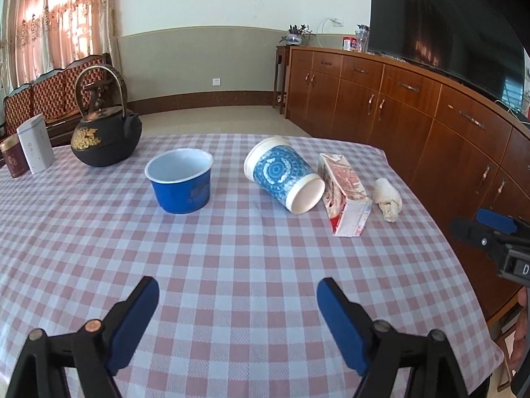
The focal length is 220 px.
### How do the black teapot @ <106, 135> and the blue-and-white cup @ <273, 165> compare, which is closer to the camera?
the blue-and-white cup

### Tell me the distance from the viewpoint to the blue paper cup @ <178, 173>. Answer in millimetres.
285 mm

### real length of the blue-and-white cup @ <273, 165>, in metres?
0.102 m

